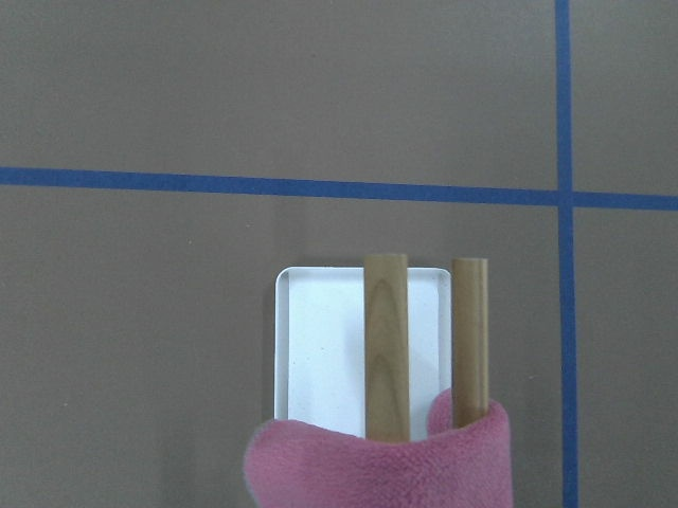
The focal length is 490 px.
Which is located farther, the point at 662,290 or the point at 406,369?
the point at 662,290

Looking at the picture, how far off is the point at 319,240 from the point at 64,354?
0.156 metres

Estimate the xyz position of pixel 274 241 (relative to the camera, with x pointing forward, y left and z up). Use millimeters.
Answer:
(292, 38, 9)

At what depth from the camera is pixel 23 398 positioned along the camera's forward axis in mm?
270

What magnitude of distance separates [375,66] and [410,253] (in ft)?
0.388

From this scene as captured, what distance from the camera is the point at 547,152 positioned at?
31.7cm

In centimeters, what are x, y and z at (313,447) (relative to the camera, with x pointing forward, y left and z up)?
(17.5, 0.9, -6.8)

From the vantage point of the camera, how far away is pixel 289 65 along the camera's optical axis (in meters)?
0.299

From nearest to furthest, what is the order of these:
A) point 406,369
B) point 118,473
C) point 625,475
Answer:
point 406,369
point 118,473
point 625,475

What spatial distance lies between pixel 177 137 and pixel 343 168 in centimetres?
9.9

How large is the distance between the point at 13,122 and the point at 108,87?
5.6cm

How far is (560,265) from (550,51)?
140 mm

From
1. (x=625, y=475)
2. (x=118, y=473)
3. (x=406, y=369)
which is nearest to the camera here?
(x=406, y=369)

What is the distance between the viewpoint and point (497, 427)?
0.602 feet

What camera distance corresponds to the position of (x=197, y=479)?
0.279 metres

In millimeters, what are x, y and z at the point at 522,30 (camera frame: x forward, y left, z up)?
(320, -119, 148)

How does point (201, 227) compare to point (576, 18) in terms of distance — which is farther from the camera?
point (576, 18)

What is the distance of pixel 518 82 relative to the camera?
317 mm

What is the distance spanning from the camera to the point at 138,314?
0.917 feet

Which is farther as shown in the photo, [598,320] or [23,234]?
[598,320]

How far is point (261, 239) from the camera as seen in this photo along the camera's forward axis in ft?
0.954

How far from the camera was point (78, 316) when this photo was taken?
27.6cm

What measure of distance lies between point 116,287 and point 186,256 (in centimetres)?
4.3
